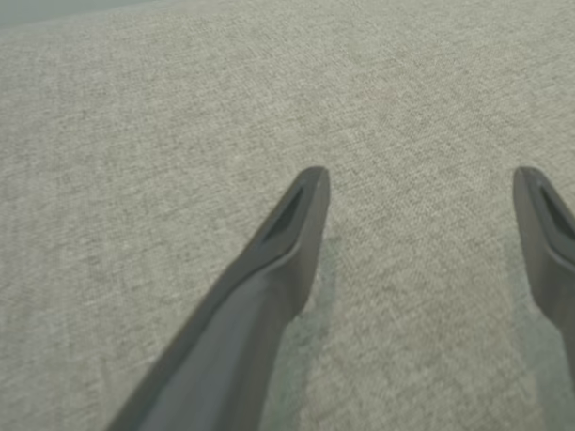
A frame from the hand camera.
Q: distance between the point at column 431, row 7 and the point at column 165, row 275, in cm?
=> around 17.7cm
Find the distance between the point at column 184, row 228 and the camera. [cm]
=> around 12.9cm
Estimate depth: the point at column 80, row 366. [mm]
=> around 108mm
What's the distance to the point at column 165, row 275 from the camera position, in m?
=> around 0.120m
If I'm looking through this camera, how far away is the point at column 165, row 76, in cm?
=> around 18.7cm
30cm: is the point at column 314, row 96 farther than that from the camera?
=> no
